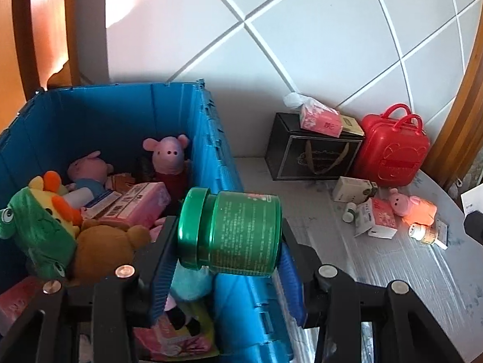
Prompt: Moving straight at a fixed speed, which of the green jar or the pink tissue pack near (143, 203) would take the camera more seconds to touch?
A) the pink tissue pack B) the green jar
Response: A)

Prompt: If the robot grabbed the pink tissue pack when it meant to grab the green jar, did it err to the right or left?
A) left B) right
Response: A)

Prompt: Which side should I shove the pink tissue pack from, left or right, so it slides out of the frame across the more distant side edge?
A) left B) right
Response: A)

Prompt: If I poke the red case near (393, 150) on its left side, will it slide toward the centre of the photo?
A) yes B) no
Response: B)

